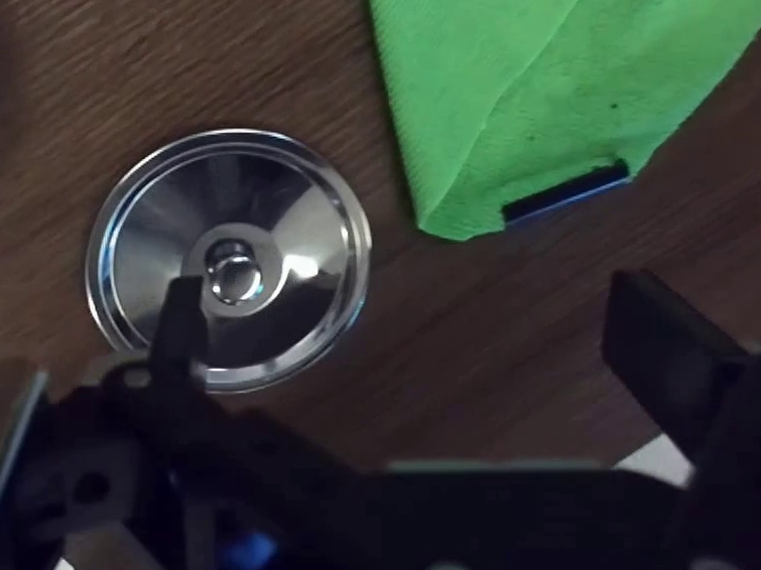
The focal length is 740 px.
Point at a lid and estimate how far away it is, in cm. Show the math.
Pixel: (233, 211)
Opposite edges: (107, 201), (358, 311)
Size in the image = √((358 − 107)² + (311 − 201)²) = 274 px
Physical size ≈ 9.4 cm
Depth = focal length × physical size / size in the image = 740 × 9.4 / 274 = 25.4 cm
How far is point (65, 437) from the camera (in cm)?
10.9
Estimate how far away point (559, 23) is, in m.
0.236
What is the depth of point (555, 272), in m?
0.277
